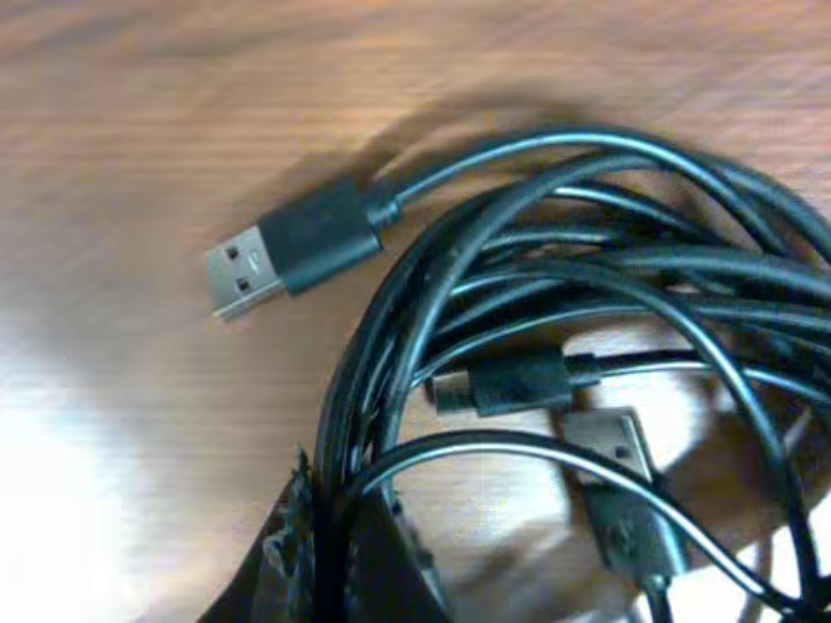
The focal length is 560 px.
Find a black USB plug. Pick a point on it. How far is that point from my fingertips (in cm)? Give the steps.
Where the fingertips would meet: pixel (338, 512), depth ≈ 9.5 cm
Black USB plug: pixel (314, 236), depth ≈ 12.5 cm
Forward = object depth - fingertip depth = 12.5 - 9.5 = 3.0 cm
Right of the fingertips ≈ -0.6 cm
Down from the fingertips ≈ -5.1 cm
Straight-line distance = √(forward² + right² + down²) = √(3.0² + (-0.6)² + (-5.1)²) = 5.9 cm
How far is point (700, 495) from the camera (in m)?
0.135
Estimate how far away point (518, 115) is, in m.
0.131
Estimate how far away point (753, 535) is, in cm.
13.4
